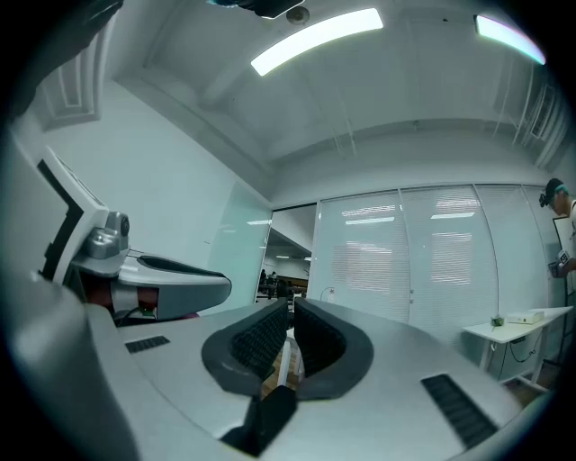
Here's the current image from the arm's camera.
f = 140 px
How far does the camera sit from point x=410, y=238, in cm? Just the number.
115.8

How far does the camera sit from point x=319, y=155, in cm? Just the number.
233.3

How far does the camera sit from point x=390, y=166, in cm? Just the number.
153.2

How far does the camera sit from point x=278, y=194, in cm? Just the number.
251.8

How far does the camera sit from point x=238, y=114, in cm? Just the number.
178.2

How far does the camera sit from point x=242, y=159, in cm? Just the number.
215.0

